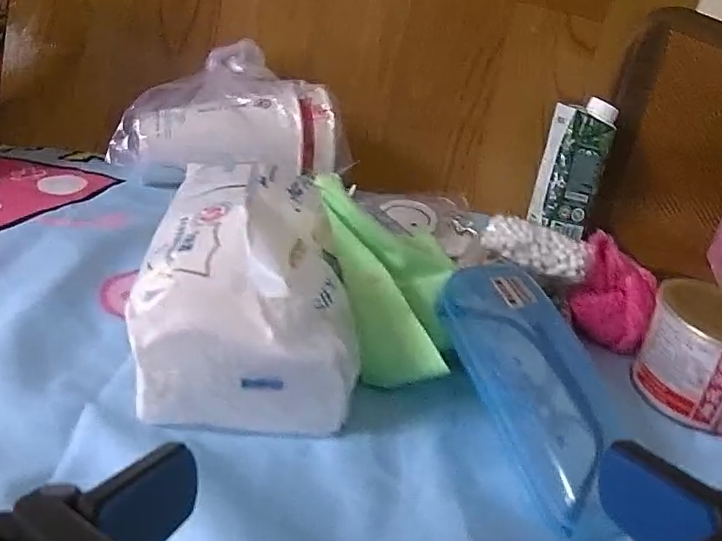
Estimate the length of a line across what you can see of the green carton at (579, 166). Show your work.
True size: about 5.5 cm
Edge pixels: (542, 156), (602, 173)
Size in pixels = sqrt((602 - 542)^2 + (173 - 156)^2) = 62 px
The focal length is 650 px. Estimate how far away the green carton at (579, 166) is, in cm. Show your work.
Distance from the camera = focal length * true size / size in pixels = 650 * 5.5 / 62 = 57.7 cm
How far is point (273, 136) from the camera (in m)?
0.481
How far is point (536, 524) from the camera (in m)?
0.246
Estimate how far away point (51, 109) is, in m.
0.567
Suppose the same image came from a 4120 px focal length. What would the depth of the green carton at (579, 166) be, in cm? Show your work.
Distance from the camera = focal length * true size / size in pixels = 4120 * 5.5 / 62 = 365.5 cm
